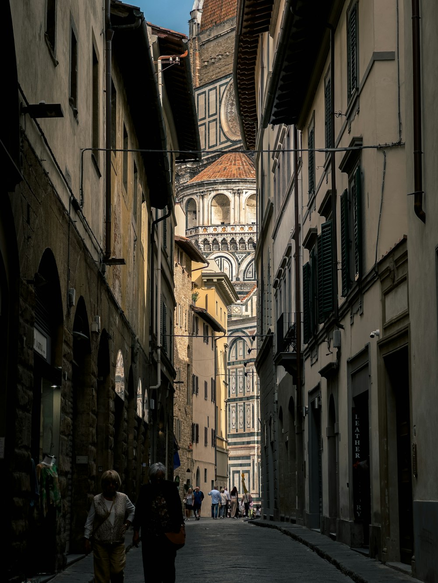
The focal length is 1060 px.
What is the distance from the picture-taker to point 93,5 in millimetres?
16109

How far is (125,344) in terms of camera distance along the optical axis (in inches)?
843

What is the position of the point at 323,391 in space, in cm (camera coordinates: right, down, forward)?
(204, 194, 2053)

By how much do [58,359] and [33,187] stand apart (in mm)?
2965

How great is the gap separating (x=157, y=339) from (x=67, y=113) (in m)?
18.3

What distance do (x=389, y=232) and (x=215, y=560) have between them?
5.30 m

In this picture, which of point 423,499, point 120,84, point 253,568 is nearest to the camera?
point 423,499

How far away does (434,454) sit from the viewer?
10.4m

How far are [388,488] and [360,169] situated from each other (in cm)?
485

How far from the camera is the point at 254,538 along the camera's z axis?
2155 centimetres

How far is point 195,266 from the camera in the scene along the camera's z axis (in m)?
64.2

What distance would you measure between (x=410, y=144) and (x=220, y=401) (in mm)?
63328

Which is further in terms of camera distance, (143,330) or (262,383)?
(262,383)

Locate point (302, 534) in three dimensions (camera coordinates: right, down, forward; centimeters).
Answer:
(163, 474, 2056)

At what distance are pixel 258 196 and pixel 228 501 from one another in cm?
1893

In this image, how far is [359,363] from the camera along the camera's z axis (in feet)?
52.3

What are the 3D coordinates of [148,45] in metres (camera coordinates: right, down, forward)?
(-1.36, -4.74, 20.31)

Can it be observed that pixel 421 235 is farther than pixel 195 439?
No

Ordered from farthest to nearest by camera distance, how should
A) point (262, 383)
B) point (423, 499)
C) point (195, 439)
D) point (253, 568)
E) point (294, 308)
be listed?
point (195, 439)
point (262, 383)
point (294, 308)
point (253, 568)
point (423, 499)

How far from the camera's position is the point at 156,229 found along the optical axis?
30516mm

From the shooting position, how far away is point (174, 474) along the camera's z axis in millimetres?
50656

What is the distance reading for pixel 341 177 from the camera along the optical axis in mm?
17656

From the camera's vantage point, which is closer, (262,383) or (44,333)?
(44,333)
